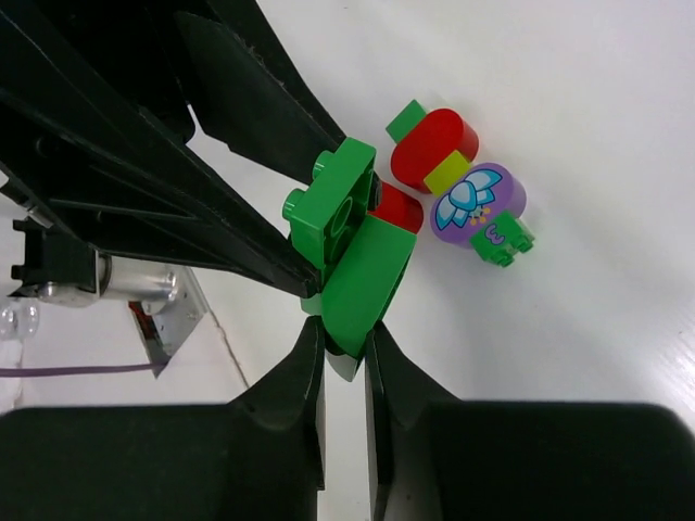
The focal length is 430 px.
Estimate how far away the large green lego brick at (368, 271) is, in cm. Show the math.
Physical size ≈ 4.2 cm
Edges: (334, 340), (392, 225)
Apparent size = √((392 - 334)² + (340 - 225)²) = 129 px
Distance = focal length × physical size / apparent size = 430 × 4.2 / 129 = 14.0 cm
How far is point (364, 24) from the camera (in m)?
0.401
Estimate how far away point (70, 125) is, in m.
0.091
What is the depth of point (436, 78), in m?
0.349
